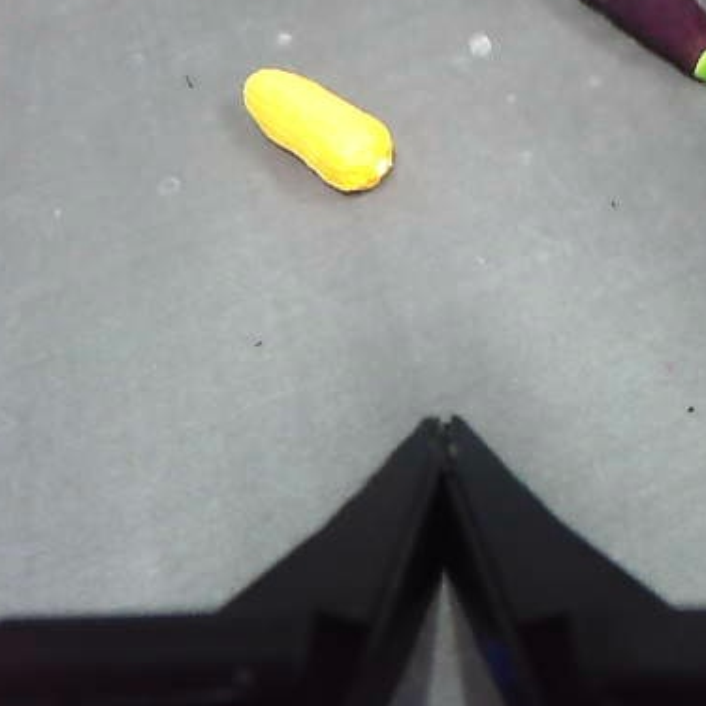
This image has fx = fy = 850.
From the lens, the eggplant is about fifty-four centimetres away.
A grasp on the fruit requires a jaw opening of about five centimetres.
The distance separating the eggplant at pixel x=654, y=8 and the fruit at pixel x=319, y=130 is roughly twenty-three centimetres.
